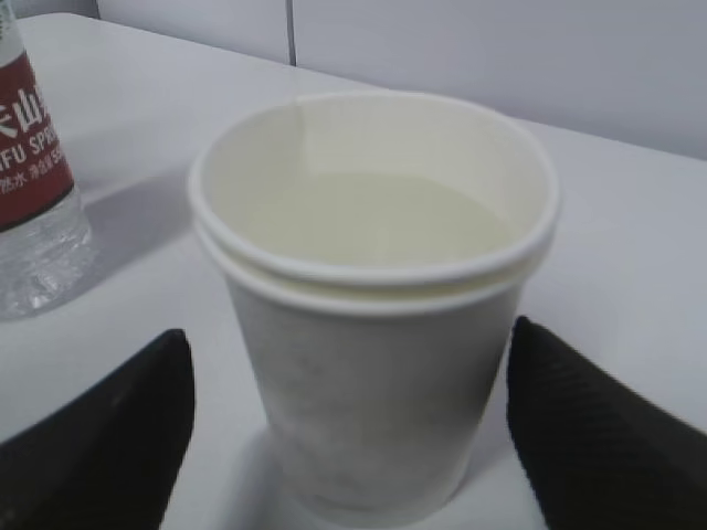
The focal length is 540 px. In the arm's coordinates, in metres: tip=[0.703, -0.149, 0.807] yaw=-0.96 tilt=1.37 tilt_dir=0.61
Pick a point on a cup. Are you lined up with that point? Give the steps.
Cup: at (376, 309)
Where the gripper would land if lowered vertically: (348, 472)
Offset right in the image ≈ 0.003 m
Offset up in the image ≈ -0.022 m (measured parallel to the ground, though from here the point appears above the landing spot)
Image right, in the arm's axes = (cos(yaw), sin(yaw)) = (cos(-0.96), sin(-0.96)) = (0.574, -0.819)
Image up, in the arm's axes = (-sin(yaw), cos(yaw)) = (0.819, 0.574)
Move = offset right × image right + offset up × image up = 0.003 × (0.574, -0.819) + (-0.022) × (0.819, 0.574) = (-0.016, -0.015) m
Goal = tip + move = (0.703, -0.149) + (-0.016, -0.015) = (0.687, -0.164) m
Distance to move = √((-0.016)² + (-0.015)²) = 0.022 m
Lined up (within 0.02 m)? 0.022 ≥ 0.02, so no
